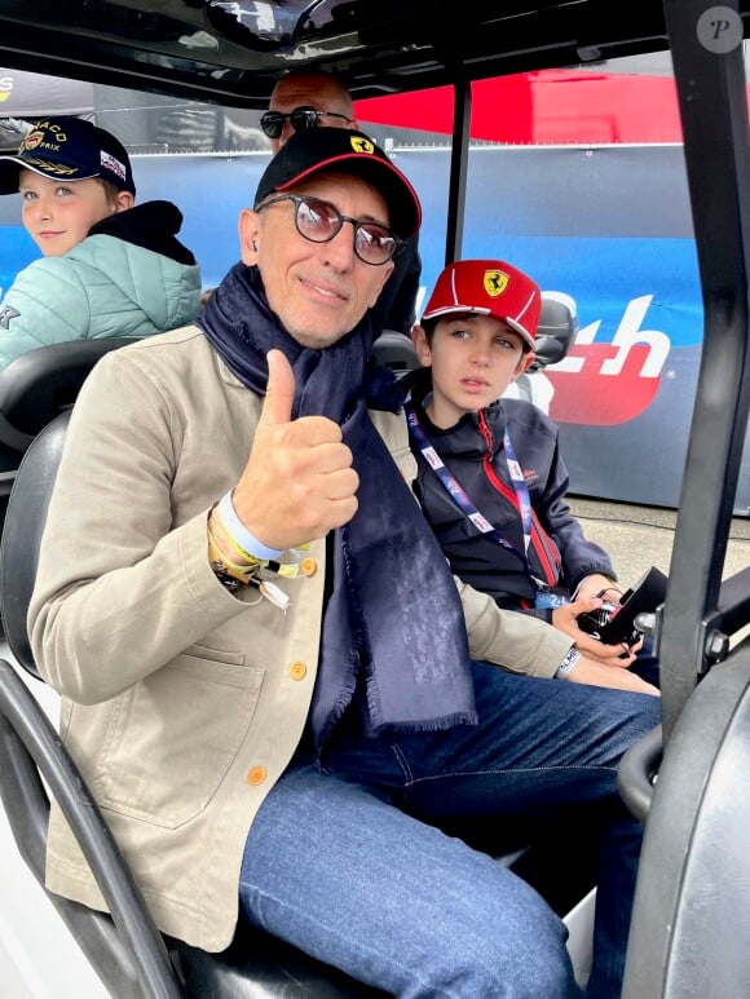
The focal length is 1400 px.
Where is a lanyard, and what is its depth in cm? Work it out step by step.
Pixel: (467, 502)
Opposite edges: (404, 407), (548, 588)
Span in pixels = sqrt((548 - 404)^2 + (588 - 407)^2) = 231 px
Physical span: about 30.9 cm
Distance from the camera = focal length * physical span / span in pixels = 1400 * 30.9 / 231 = 187.3 cm
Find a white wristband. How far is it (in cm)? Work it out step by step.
Pixel: (245, 533)
Opposite edges: (219, 504), (269, 560)
Span in pixels = sqrt((269 - 219)^2 + (560 - 504)^2) = 75 px
Physical span: about 6.6 cm
Distance from the camera = focal length * physical span / span in pixels = 1400 * 6.6 / 75 = 123.2 cm
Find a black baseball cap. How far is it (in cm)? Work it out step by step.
Pixel: (343, 160)
Opposite edges: (279, 150), (418, 198)
Span in pixels = sqrt((418 - 279)^2 + (198 - 150)^2) = 147 px
Physical span: about 16.0 cm
Distance from the camera = focal length * physical span / span in pixels = 1400 * 16.0 / 147 = 152.4 cm
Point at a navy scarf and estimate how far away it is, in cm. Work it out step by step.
Pixel: (373, 547)
Opposite edges: (256, 268), (431, 725)
Span in pixels = sqrt((431 - 256)^2 + (725 - 268)^2) = 489 px
Physical span: about 51.5 cm
Distance from the camera = focal length * physical span / span in pixels = 1400 * 51.5 / 489 = 147.4 cm
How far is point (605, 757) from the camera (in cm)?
160.5
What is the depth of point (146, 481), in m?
1.355
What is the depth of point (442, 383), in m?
1.925
